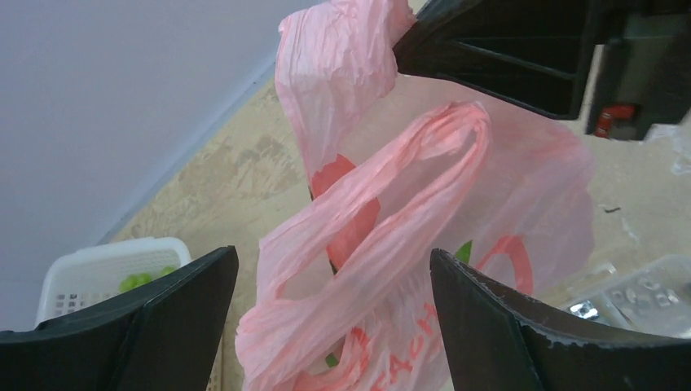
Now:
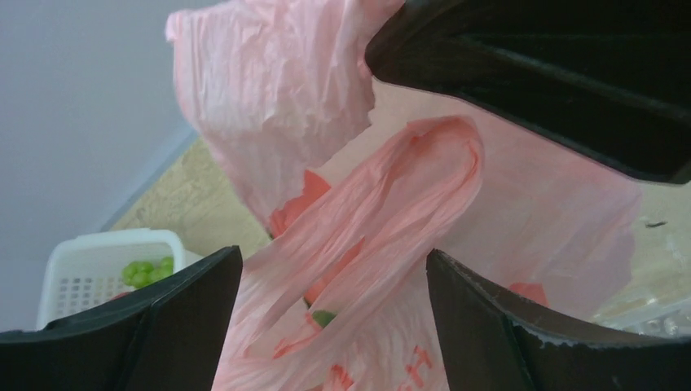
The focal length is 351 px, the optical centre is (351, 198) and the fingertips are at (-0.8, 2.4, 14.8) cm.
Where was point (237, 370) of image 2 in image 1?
[267, 309]
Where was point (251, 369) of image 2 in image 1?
[279, 307]
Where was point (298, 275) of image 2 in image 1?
[327, 230]
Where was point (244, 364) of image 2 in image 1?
[274, 304]
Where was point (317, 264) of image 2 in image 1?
[342, 221]
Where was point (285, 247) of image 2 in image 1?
[318, 212]
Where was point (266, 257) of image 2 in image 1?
[305, 216]
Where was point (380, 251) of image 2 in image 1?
[397, 227]
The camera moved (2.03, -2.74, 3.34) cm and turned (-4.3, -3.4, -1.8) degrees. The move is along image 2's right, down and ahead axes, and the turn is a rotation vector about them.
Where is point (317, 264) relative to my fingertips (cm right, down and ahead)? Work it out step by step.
Same point in image 1: (342, 221)
Lens distortion: small
With the camera's turn undone = (342, 221) rotated by (4.3, 3.4, 1.8) degrees = (363, 195)
Parallax in y = 195 − 264 = -69 px
Pixels from centre = 195 − 198 = -3 px
Depth = (focal length × move down − pixels from centre × move ahead) ÷ parallax = (351 × (-2.74) − (-3) × 3.34) ÷ (-69) = (-961.74 − (-10.02)) ÷ (-69) = -951.72 ÷ (-69) = 13.8 cm
Right of the camera = (x − centre x) × depth ÷ focal length = (317 − 351) × 13.8 ÷ 351 = -1.3 cm
Down from the camera = (y − centre y) × depth ÷ focal length = (264 − 198) × 13.8 ÷ 351 = 2.6 cm
Offset = (right, down, depth) − fingertips = (-1.3, 2.6, 13.8) − (-0.8, 2.4, 14.8) = (-0.5, 0.2, -1.0) cm
Between the fingers? yes
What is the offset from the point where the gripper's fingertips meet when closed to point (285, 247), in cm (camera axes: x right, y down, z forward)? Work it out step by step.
Same point in image 1: (318, 212)
Lens distortion: small
With the camera's turn undone = (318, 212) rotated by (4.3, 3.4, 1.8) degrees = (339, 185)
Parallax in y = 185 − 247 = -62 px
Pixels from centre = 185 − 198 = -13 px
Depth = (focal length × move down − pixels from centre × move ahead) ÷ parallax = (351 × (-2.74) − (-13) × 3.34) ÷ (-62) = (-961.74 − (-43.42)) ÷ (-62) = -918.32 ÷ (-62) = 14.8 cm
Right of the camera = (x − centre x) × depth ÷ focal length = (285 − 351) × 14.8 ÷ 351 = -2.8 cm
Down from the camera = (y − centre y) × depth ÷ focal length = (247 − 198) × 14.8 ÷ 351 = 2.1 cm
Offset = (right, down, depth) − fingertips = (-2.8, 2.1, 14.8) − (-0.8, 2.4, 14.8) = (-2.0, -0.3, 0.0) cm
Between the fingers? yes
